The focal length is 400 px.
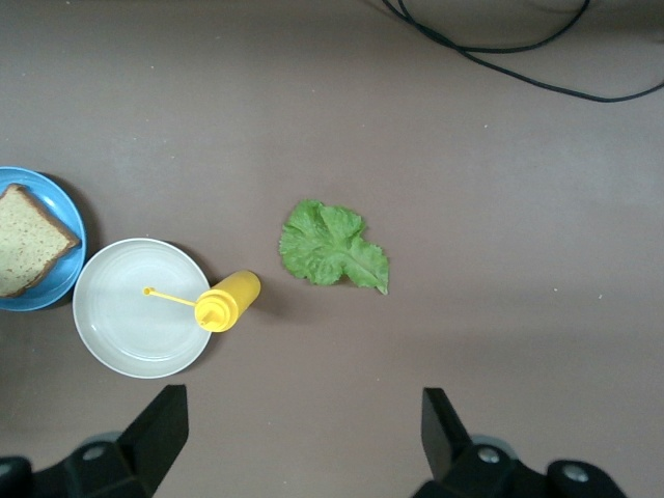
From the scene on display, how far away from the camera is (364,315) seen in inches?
22.57

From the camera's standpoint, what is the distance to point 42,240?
21.40 inches

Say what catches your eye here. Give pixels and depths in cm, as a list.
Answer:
- ruffled green lettuce leaf (332, 247): 55.0 cm
- beige plate (141, 311): 57.2 cm
- bread slice (26, 239): 54.1 cm
- blue plate (52, 293): 55.7 cm
- yellow mustard bottle (228, 301): 43.3 cm

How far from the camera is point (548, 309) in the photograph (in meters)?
0.569

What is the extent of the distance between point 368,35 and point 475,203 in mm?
269

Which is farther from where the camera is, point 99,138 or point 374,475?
point 374,475

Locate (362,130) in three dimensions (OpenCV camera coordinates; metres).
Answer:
(0.038, -0.164, 0.547)

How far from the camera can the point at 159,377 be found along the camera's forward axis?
55.9 centimetres

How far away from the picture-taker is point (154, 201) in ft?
1.839

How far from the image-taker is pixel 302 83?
541 millimetres

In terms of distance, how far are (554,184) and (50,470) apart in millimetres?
603

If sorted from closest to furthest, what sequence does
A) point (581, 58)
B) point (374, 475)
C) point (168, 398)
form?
point (168, 398), point (581, 58), point (374, 475)

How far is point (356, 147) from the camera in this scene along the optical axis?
1.803ft

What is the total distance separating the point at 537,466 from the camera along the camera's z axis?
23.33 inches

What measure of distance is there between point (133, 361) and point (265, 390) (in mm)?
193

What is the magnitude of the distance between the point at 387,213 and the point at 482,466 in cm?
47.2

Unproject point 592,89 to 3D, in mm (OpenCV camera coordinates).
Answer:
(349, -218, 537)

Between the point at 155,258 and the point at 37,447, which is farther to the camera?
the point at 37,447
